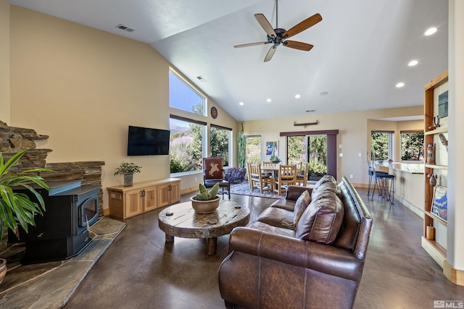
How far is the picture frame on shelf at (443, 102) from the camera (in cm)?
230.1
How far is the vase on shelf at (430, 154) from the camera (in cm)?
254.1
